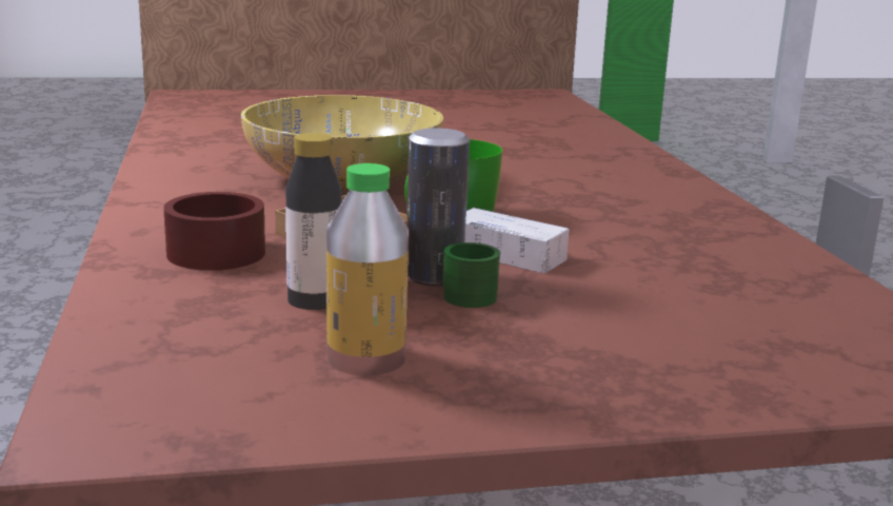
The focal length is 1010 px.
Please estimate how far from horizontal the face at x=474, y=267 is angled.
89°

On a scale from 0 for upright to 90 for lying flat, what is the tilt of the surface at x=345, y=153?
15°

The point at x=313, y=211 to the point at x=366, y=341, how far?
142 mm

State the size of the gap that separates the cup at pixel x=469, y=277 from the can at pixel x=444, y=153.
6 mm

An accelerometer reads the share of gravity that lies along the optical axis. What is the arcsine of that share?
20°

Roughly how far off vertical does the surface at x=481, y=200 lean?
7°

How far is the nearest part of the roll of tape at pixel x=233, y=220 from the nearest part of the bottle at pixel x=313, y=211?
82 mm

